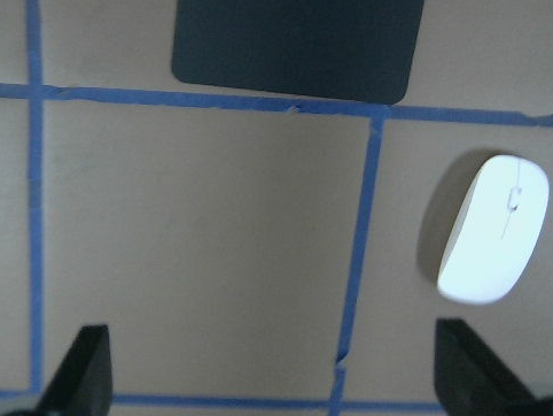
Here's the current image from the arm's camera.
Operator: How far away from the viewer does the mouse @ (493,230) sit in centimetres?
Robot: 37.3 cm
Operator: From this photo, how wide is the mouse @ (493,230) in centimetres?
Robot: 5.9 cm
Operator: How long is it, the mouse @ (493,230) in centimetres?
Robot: 11.6 cm
